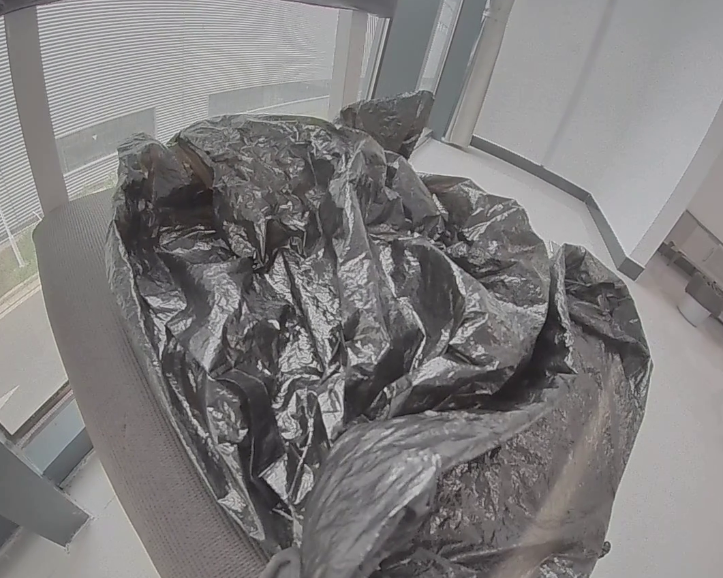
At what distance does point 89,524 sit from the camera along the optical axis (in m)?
0.357

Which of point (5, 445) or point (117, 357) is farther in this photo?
point (5, 445)

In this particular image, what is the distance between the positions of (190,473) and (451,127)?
2.868 metres

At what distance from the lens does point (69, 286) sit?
164 millimetres

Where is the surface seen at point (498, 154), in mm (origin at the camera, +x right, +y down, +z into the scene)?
(1091, -1086, 2775)

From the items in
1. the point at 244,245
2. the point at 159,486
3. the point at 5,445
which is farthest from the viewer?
the point at 5,445

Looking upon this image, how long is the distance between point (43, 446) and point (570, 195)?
331.4 centimetres

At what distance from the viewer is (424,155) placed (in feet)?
7.313

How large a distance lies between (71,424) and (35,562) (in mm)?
232

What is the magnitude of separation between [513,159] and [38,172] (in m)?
3.079

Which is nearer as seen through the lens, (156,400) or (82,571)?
(156,400)

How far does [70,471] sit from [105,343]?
497 millimetres

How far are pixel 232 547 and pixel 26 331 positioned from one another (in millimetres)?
505

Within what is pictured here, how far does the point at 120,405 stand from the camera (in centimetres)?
12.0

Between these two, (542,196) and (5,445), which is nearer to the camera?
(5,445)

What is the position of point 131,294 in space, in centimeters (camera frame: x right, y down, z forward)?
(-9.7, -0.1, 13.2)

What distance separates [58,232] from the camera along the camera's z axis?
8.03 inches

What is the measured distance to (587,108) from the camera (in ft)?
7.803

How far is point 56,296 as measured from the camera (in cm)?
15.8

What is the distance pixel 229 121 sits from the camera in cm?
20.6

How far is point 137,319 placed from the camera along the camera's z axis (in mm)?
131

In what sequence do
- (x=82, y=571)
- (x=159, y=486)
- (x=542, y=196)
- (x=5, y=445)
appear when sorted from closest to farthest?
(x=159, y=486) → (x=5, y=445) → (x=82, y=571) → (x=542, y=196)

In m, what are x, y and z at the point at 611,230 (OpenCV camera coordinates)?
(1.555, -0.419, 2.040)
